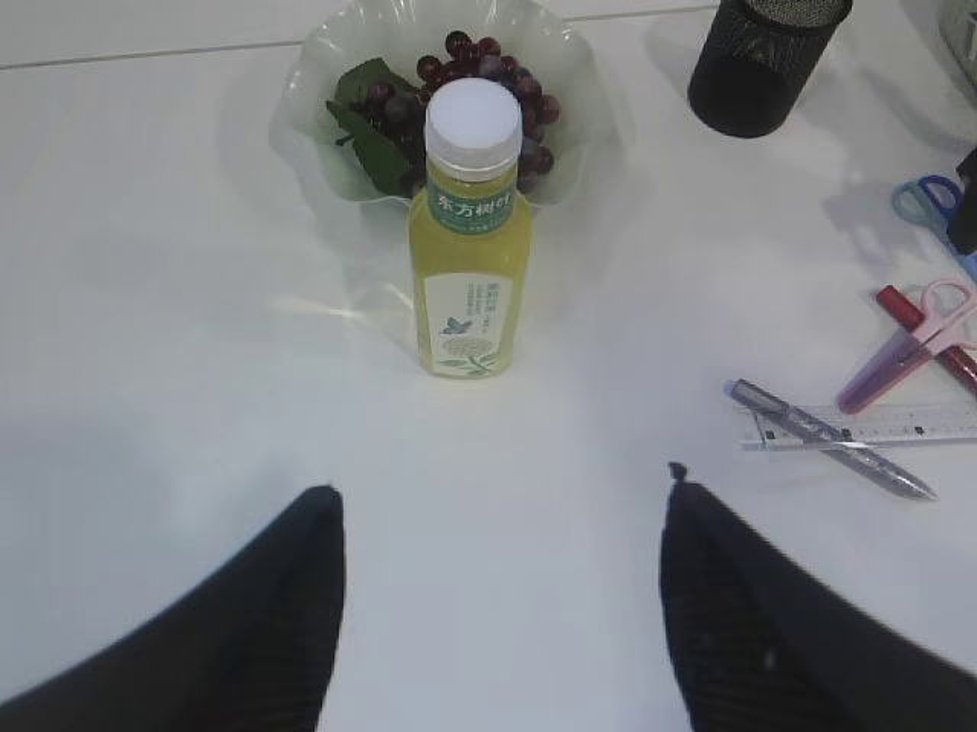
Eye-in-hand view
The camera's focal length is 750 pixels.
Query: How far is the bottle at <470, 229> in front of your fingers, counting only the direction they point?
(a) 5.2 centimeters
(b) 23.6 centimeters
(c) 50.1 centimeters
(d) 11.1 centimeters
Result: (b) 23.6 centimeters
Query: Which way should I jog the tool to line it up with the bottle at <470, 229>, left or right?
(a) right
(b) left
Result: (b) left
